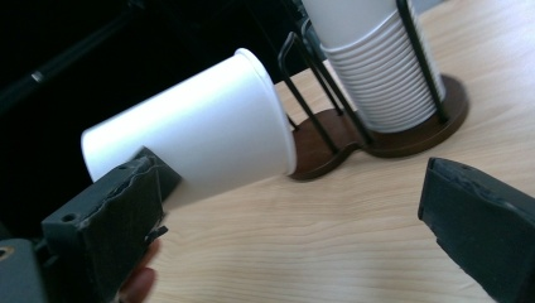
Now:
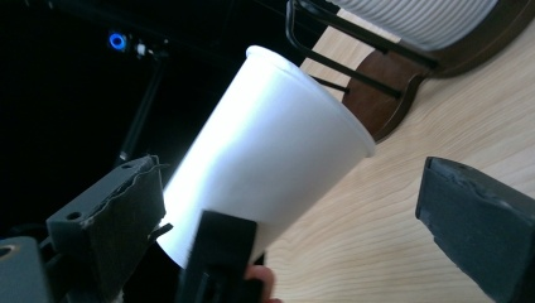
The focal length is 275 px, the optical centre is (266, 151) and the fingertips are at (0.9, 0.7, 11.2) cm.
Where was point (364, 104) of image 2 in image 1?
[305, 145]
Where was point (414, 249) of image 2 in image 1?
[294, 277]
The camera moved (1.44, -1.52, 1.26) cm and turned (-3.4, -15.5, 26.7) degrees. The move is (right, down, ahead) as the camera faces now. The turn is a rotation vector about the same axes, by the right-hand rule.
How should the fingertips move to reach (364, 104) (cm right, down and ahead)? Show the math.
In image 1: (305, 145)
Lens distortion: small
Without the rotation = (305, 145) rotated by (3.4, 15.5, -26.7) degrees = (372, 92)
Parallax in y = 92 - 104 = -12 px
Pixels from centre = 92 - 151 = -59 px
Depth = (focal length · move down - pixels from centre · move ahead) / parallax = (275 · (-1.52) - (-59) · 1.26) / (-12) = (-418 - (-74.34)) / (-12) = -343.66 / (-12) = 28.6 cm
Right of the camera = (x - centre x) · depth / focal length = (364 - 266) · 28.6 / 275 = 10.2 cm
Down from the camera = (y - centre y) · depth / focal length = (104 - 151) · 28.6 / 275 = -4.9 cm
Offset = (right, down, depth) - fingertips = (10.2, -4.9, 28.6) - (0.9, 0.7, 11.2) = (9.3, -5.6, 17.4) cm
If I closed now, would that point be between the fingertips? no
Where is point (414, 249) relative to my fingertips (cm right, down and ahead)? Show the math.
In image 1: (294, 277)
Lens distortion: small
Without the rotation = (294, 277) rotated by (3.4, 15.5, -26.7) degrees = (425, 224)
Parallax in y = 224 - 249 = -25 px
Pixels from centre = 224 - 151 = 73 px
Depth = (focal length · move down - pixels from centre · move ahead) / parallax = (275 · (-1.52) - 73 · 1.26) / (-25) = (-418 - 91.98) / (-25) = -509.98 / (-25) = 20.4 cm
Right of the camera = (x - centre x) · depth / focal length = (414 - 266) · 20.4 / 275 = 11.0 cm
Down from the camera = (y - centre y) · depth / focal length = (249 - 151) · 20.4 / 275 = 7.3 cm
Offset = (right, down, depth) - fingertips = (11.0, 7.3, 20.4) - (0.9, 0.7, 11.2) = (10.1, 6.6, 9.2) cm
If I closed now, would that point be between the fingertips? no
